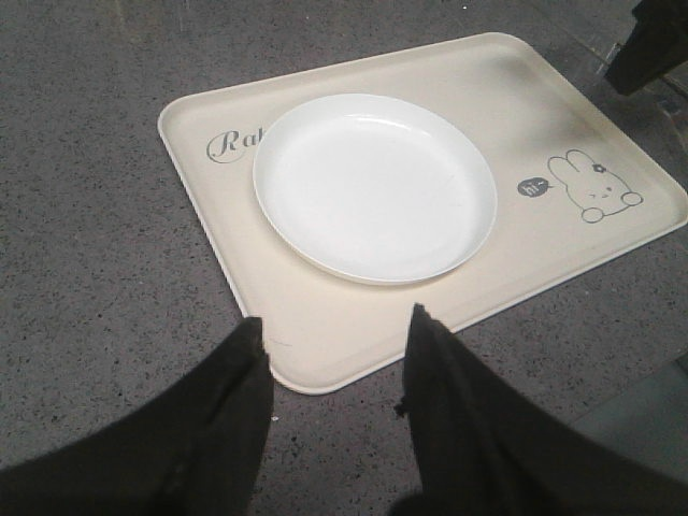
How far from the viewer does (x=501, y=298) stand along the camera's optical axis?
1.194ft

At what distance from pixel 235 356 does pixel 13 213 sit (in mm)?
328

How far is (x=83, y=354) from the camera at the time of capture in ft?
1.001

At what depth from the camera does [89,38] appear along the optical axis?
470 millimetres

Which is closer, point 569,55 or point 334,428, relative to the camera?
point 334,428

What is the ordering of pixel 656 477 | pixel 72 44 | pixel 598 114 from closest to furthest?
pixel 656 477 < pixel 72 44 < pixel 598 114

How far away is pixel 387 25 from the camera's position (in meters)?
0.542

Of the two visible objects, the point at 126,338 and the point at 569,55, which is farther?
the point at 569,55

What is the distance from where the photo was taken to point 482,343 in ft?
1.122

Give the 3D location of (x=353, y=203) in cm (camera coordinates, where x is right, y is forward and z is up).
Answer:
(0.6, 39.1, 2.3)

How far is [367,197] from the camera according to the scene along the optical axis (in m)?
0.398

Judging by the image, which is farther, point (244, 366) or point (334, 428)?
point (334, 428)

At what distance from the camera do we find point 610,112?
501 mm

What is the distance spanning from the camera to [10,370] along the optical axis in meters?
0.294

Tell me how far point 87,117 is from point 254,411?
1.257ft

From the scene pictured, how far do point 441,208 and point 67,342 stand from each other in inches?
10.42

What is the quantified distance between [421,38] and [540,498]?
1.733 feet

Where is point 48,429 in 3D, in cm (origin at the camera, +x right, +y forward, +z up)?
(-15.6, 27.9, -10.3)

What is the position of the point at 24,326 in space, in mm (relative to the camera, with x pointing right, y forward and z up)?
(-187, 310, -54)

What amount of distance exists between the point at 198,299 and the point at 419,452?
25.0cm

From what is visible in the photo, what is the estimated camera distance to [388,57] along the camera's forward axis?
494mm

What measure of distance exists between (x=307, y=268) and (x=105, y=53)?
27.7 centimetres

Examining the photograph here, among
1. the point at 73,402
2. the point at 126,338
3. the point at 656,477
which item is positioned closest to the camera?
the point at 656,477
